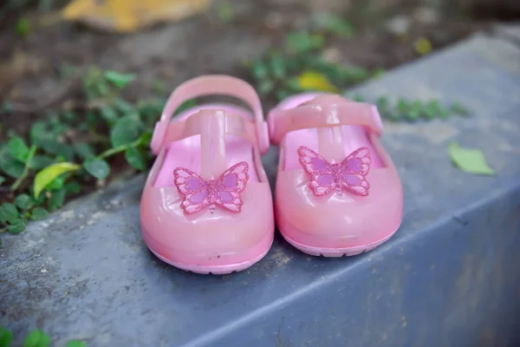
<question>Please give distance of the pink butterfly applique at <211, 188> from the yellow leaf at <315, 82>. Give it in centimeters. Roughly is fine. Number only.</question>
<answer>21</answer>
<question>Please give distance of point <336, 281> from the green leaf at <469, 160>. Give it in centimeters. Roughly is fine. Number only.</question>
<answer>12</answer>
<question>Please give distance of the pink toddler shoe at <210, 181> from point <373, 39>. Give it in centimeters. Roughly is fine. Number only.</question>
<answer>30</answer>
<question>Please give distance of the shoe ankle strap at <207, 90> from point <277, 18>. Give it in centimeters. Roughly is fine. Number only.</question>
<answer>25</answer>
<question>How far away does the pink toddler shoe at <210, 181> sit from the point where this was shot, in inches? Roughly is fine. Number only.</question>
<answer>17</answer>
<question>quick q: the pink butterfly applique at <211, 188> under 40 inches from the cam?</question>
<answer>Yes.</answer>
